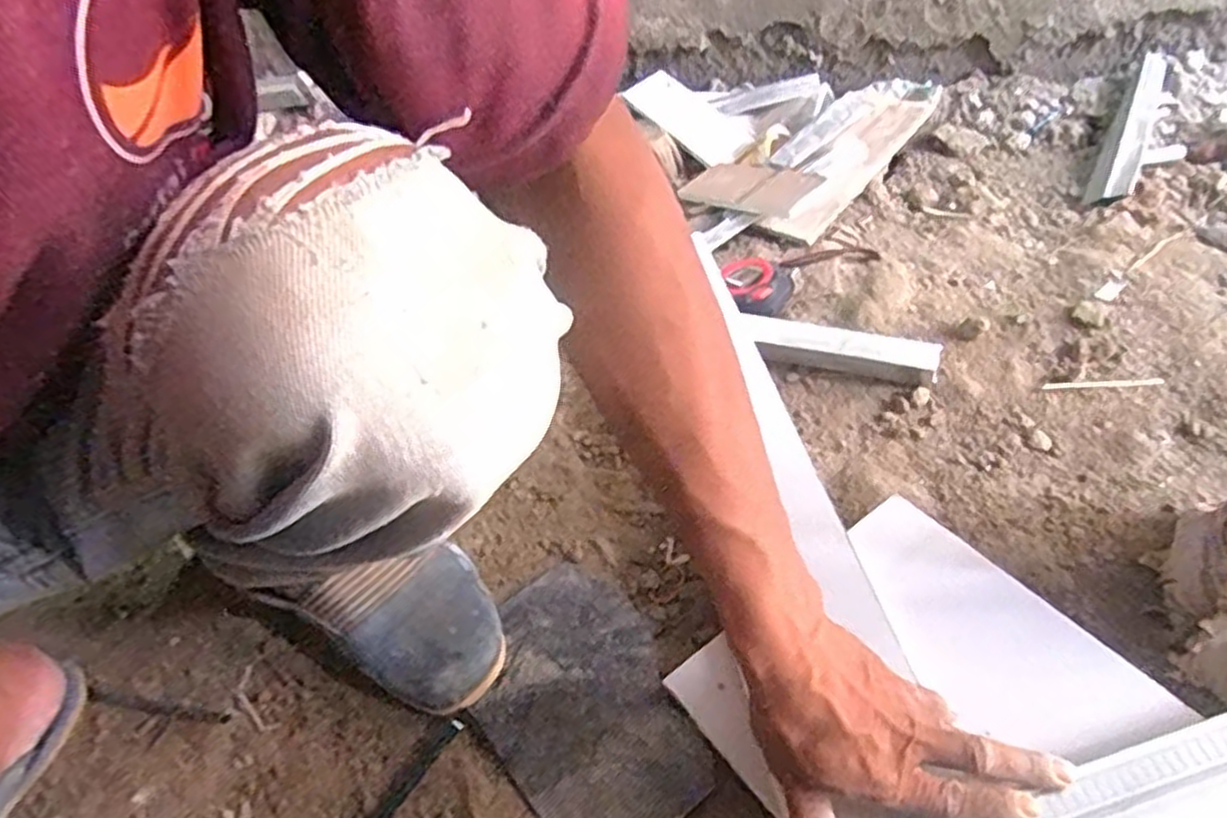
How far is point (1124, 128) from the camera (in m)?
0.92
